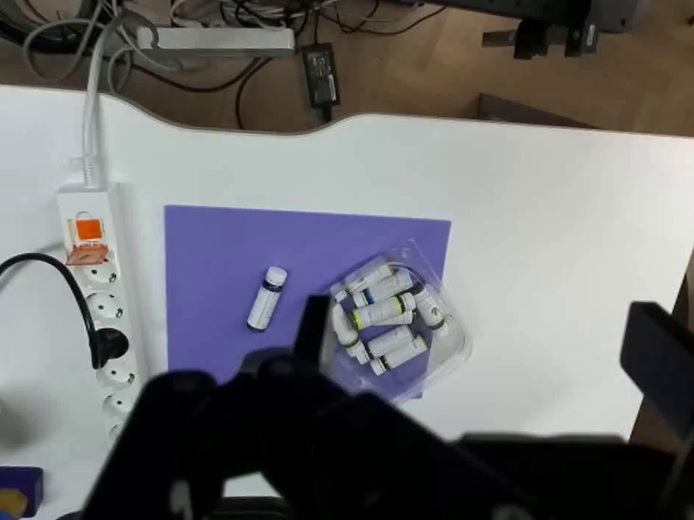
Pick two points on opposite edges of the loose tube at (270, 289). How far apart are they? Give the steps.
Real span ≈ 8.3 cm
Edge pixels: (254, 330), (280, 267)
Span in the image = √((280 − 254)² + (330 − 267)²) = 68 px
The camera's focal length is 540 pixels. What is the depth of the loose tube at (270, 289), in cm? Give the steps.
Depth = focal length × real span / span in the image = 540 × 8.3 / 68 = 65.9 cm
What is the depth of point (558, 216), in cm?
69.0
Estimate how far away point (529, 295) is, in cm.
72.8
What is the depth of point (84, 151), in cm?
53.5
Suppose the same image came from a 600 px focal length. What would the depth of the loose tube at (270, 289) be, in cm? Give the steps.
Depth = focal length × real span / span in the image = 600 × 8.3 / 68 = 73.2 cm
